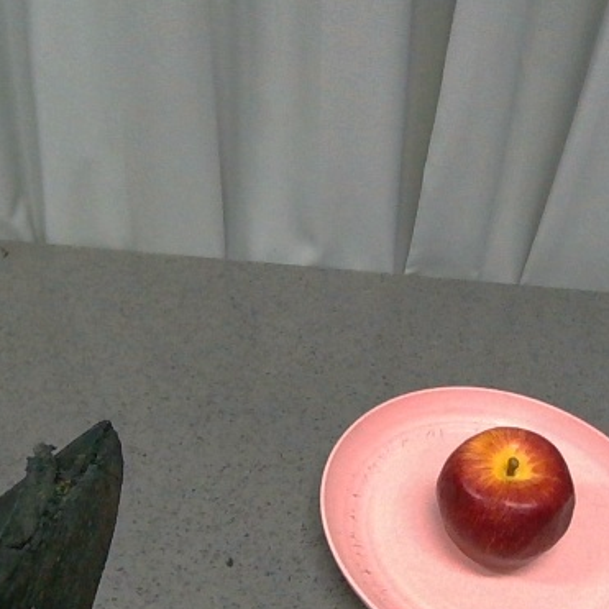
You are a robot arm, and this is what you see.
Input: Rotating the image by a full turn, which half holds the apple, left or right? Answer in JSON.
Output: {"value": "right"}
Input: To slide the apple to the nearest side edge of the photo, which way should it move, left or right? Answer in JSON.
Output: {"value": "right"}
